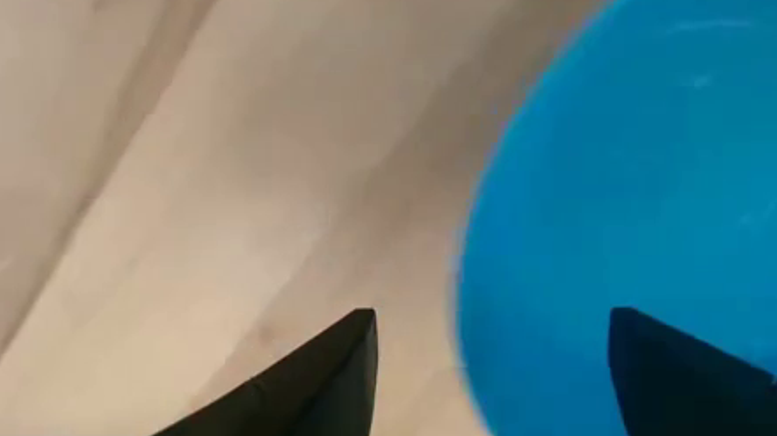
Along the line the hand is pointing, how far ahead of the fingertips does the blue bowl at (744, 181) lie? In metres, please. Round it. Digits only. 0.03
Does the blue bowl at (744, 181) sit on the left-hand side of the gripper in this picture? no
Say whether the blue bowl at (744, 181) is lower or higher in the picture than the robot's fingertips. higher
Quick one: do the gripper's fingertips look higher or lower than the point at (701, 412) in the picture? higher
